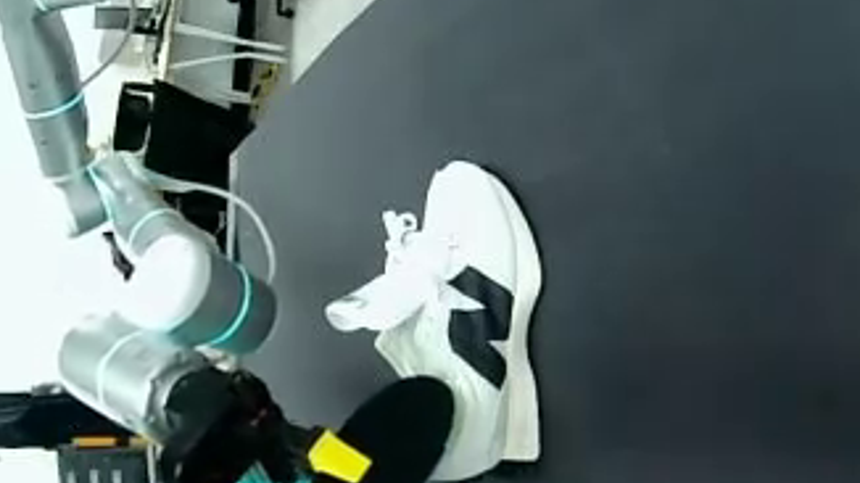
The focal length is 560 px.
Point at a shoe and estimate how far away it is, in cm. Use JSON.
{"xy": [468, 307], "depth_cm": 45.9}
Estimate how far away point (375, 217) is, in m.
0.724
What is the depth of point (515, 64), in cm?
49.7
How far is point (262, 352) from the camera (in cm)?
108.4
